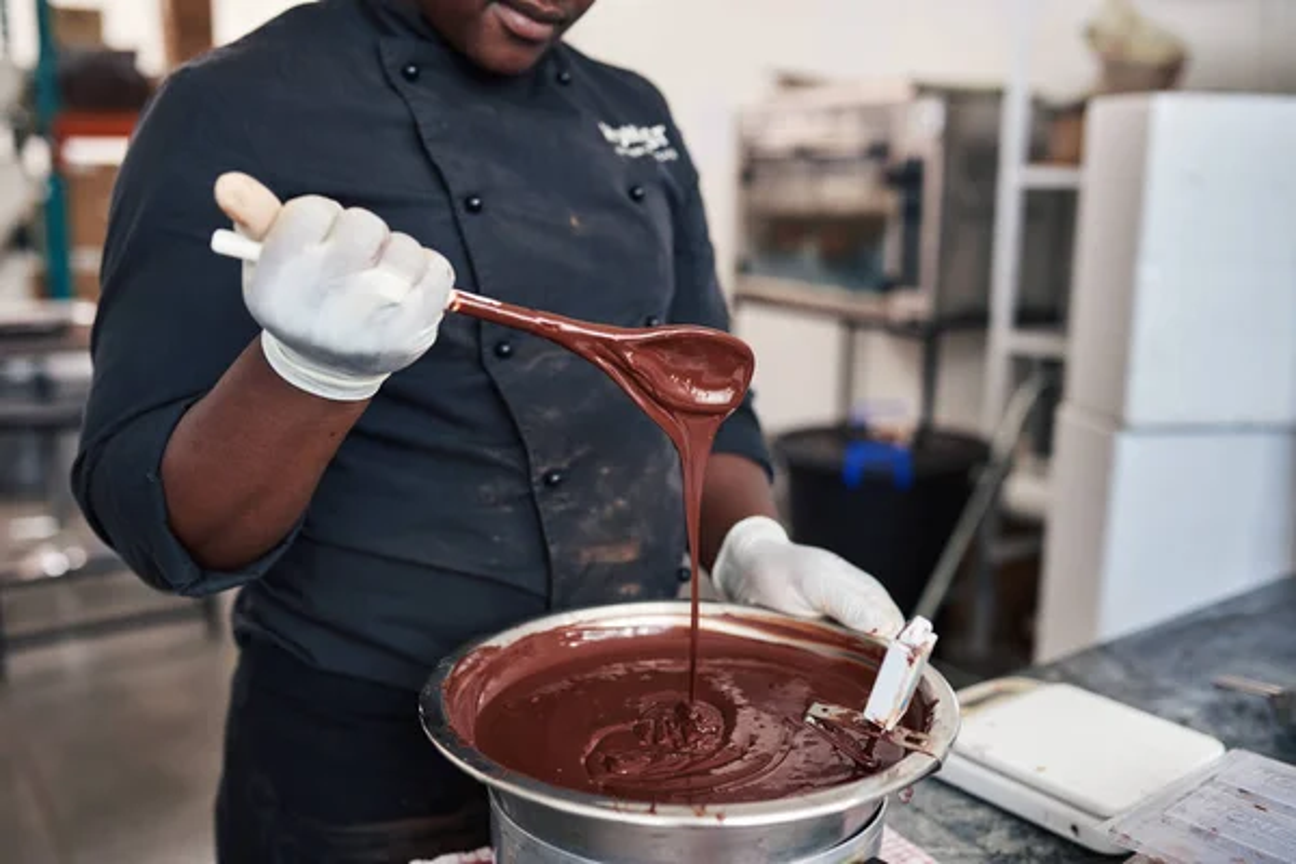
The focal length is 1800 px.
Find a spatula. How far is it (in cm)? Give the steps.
Location: (597, 344)
Edges: (217, 201), (744, 387)
Size in pixels = sqrt((744 - 217)**2 + (387 - 201)**2) = 559 px
True size ~ 34.8 cm
Depth = focal length * true size / size in pixels = 1800 * 34.8 / 559 = 112.1 cm
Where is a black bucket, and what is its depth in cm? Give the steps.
Location: (880, 497)
Edges: (789, 478), (957, 515)
Size in pixels = sqrt((957 - 789)**2 + (515 - 478)**2) = 172 px
True size ~ 25.4 cm
Depth = focal length * true size / size in pixels = 1800 * 25.4 / 172 = 265.8 cm
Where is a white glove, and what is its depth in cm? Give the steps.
Location: (335, 290)
Edges: (221, 182), (413, 361)
Size in pixels = sqrt((413 - 221)**2 + (361 - 182)**2) = 262 px
True size ~ 14.3 cm
Depth = focal length * true size / size in pixels = 1800 * 14.3 / 262 = 98.2 cm
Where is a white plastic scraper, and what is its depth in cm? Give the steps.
Location: (888, 683)
Edges: (834, 724), (934, 631)
Size in pixels = sqrt((934 - 834)**2 + (724 - 631)**2) = 137 px
True size ~ 7.9 cm
Depth = focal length * true size / size in pixels = 1800 * 7.9 / 137 = 103.8 cm
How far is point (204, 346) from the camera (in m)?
1.16
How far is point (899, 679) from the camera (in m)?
1.04
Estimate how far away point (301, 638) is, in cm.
127.9
